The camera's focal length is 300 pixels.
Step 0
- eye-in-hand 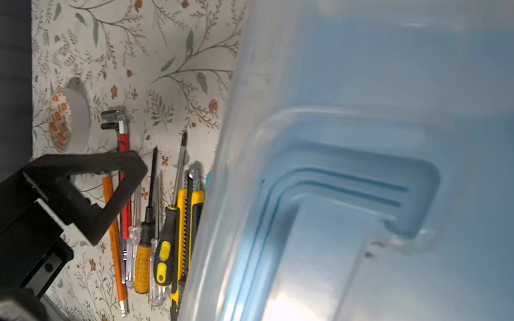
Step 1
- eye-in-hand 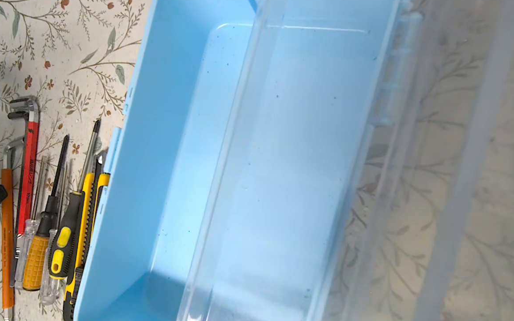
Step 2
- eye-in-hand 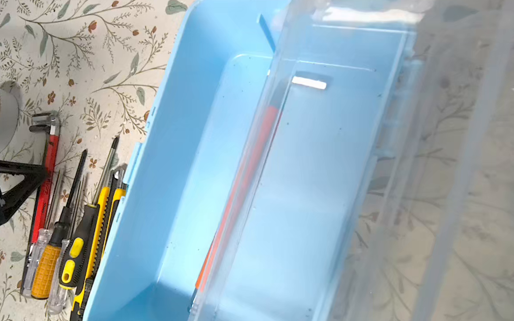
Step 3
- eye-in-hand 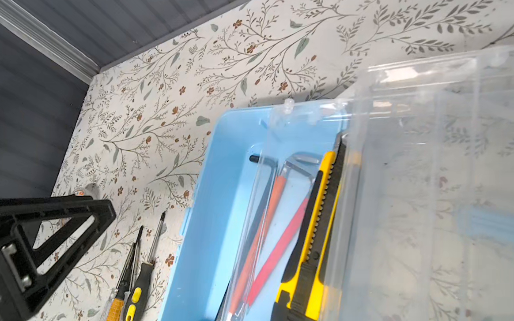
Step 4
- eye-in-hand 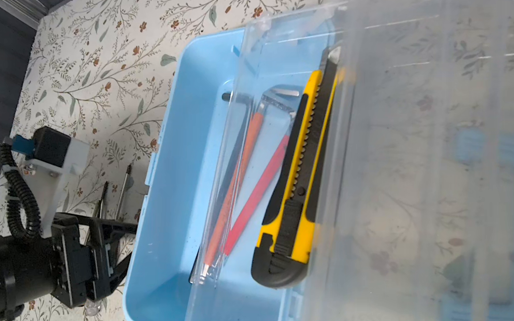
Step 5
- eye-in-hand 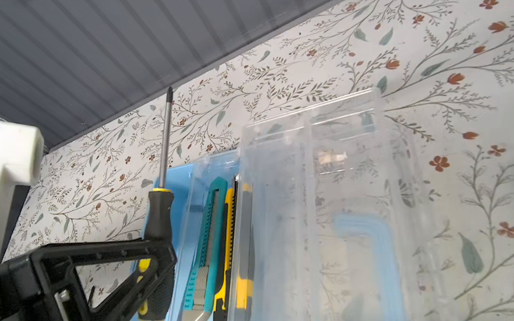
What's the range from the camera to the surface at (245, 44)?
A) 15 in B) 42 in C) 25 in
C
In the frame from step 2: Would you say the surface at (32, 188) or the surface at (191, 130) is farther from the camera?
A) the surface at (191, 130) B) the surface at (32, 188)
B
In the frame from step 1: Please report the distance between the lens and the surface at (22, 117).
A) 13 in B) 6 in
A
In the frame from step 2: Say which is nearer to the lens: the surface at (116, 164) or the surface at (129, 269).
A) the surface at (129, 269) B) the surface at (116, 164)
A
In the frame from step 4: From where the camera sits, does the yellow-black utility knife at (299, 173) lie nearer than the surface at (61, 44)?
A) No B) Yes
B
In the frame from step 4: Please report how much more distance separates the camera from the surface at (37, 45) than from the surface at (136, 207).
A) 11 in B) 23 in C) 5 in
A
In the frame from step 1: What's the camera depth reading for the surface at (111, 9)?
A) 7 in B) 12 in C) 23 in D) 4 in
B
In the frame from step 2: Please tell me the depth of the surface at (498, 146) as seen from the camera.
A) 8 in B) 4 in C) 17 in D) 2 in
A
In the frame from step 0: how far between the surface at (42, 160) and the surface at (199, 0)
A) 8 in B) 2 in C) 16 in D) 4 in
A
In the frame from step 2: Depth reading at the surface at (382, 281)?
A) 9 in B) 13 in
A
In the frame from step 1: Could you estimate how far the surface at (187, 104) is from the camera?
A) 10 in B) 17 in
A
